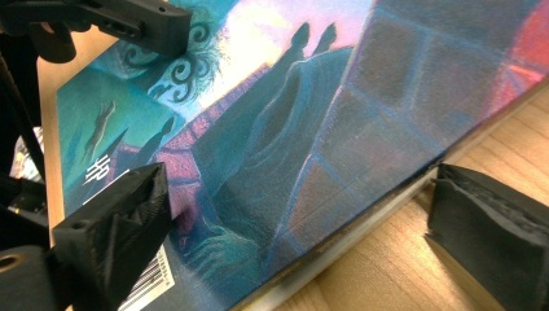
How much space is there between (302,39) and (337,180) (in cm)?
6.1

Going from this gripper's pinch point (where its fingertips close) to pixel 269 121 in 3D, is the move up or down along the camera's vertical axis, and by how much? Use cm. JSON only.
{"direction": "up", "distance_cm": 2.1}

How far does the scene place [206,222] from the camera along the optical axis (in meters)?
0.098

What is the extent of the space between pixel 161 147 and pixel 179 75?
0.043m

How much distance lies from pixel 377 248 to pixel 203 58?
0.118 metres

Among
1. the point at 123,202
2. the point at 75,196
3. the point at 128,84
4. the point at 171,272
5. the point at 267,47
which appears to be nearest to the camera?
the point at 123,202

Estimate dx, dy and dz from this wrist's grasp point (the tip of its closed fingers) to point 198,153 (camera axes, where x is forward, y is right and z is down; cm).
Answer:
(0.1, -3.9, -0.9)

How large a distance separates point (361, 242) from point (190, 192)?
2.62 inches

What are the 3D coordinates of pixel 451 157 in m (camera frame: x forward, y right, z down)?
(0.084, 0.054, 0.000)

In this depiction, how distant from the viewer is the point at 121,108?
16.5 cm

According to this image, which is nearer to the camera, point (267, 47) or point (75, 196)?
point (267, 47)

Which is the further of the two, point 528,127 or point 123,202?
point 528,127

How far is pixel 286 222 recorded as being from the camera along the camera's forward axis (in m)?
0.088

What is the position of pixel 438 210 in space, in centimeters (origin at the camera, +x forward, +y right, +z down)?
(7.9, 4.7, 1.5)

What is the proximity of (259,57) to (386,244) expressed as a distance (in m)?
0.090

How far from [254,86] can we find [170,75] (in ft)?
0.205

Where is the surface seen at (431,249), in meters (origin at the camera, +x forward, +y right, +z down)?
(0.094, 0.054, 0.031)

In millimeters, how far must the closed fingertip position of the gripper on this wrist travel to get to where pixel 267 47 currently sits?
57

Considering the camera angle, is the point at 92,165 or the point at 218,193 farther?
the point at 92,165

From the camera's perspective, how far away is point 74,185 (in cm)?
14.8

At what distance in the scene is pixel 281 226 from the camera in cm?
8.8

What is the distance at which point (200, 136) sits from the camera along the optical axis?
4.65 inches

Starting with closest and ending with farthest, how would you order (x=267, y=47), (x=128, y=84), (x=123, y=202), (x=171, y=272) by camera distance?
1. (x=123, y=202)
2. (x=171, y=272)
3. (x=267, y=47)
4. (x=128, y=84)

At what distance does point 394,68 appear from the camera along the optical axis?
3.68 inches

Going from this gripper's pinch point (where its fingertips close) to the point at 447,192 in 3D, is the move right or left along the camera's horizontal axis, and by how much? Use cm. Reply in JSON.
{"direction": "right", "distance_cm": 3.7}

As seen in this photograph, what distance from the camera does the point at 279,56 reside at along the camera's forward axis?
115 mm

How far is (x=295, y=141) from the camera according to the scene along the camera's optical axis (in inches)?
3.85
